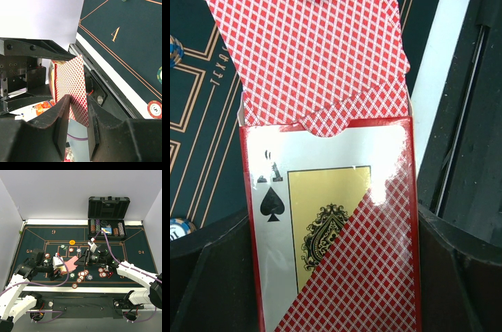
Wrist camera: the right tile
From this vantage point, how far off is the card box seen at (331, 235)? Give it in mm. About 100 mm.
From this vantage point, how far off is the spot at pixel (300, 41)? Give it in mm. About 106 mm.
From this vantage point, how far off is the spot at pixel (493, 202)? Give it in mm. About 309 mm.
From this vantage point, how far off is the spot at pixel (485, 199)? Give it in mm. About 309 mm.
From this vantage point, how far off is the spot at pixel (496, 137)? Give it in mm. About 315 mm.
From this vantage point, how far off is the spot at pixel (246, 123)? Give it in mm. About 103 mm.
